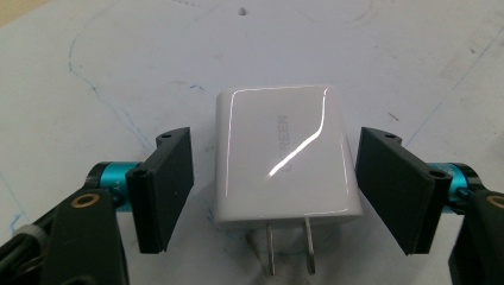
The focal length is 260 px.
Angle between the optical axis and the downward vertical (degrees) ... 25
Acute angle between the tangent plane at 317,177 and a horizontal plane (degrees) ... 1
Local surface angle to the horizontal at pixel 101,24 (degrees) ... 0
